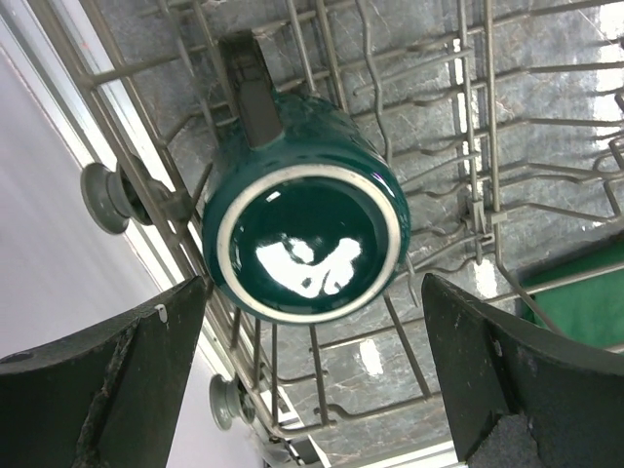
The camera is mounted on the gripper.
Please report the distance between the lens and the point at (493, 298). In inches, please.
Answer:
11 inches
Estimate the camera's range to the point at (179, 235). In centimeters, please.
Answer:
15 centimeters
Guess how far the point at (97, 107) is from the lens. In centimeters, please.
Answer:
12 centimeters
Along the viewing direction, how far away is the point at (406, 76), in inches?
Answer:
8 inches
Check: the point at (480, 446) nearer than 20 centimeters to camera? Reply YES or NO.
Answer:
YES
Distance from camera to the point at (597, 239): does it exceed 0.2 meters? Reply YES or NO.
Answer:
YES
